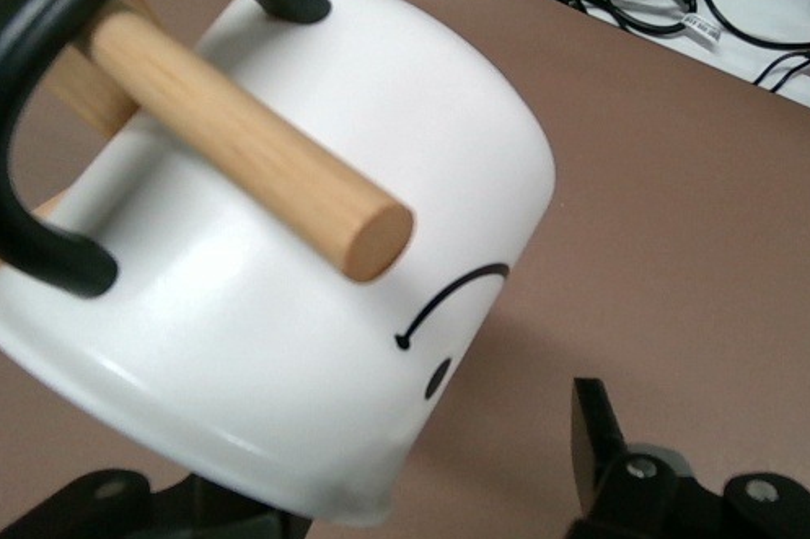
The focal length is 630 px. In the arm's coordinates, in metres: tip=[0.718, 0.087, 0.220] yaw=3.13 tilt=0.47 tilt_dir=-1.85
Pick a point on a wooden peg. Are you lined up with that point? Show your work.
Wooden peg: at (245, 135)
Spot straight below the gripper: (430, 430)
Offset right in the image ≈ -0.029 m
Offset up in the image ≈ 0.030 m
Image right, in the arm's axes = (cos(yaw), sin(yaw)) = (cos(3.13), sin(3.13)) = (-1.000, 0.012)
Image up, in the arm's axes = (-sin(yaw), cos(yaw)) = (-0.012, -1.000)
Move = offset right * image right + offset up * image up = -0.029 * (-1.000, 0.012) + 0.030 * (-0.012, -1.000) = (0.029, -0.030) m
Goal = tip + move = (0.718, 0.087) + (0.029, -0.030) = (0.747, 0.057) m
Distance to move = sqrt(0.029^2 + (-0.030)^2) = 0.042 m
Lined up (within 0.02 m)? 0.042 >= 0.02, so no
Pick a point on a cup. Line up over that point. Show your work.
Cup: at (294, 280)
Spot straight below the gripper: (430, 430)
Offset right in the image ≈ -0.030 m
Offset up in the image ≈ 0.022 m
Image right, in the arm's axes = (cos(yaw), sin(yaw)) = (cos(3.13), sin(3.13)) = (-1.000, 0.012)
Image up, in the arm's axes = (-sin(yaw), cos(yaw)) = (-0.012, -1.000)
Move = offset right * image right + offset up * image up = -0.030 * (-1.000, 0.012) + 0.022 * (-0.012, -1.000) = (0.030, -0.022) m
Goal = tip + move = (0.718, 0.087) + (0.030, -0.022) = (0.748, 0.065) m
Distance to move = sqrt(0.030^2 + (-0.022)^2) = 0.037 m
Already lined up (within 0.02 m)? 0.037 >= 0.02, so no
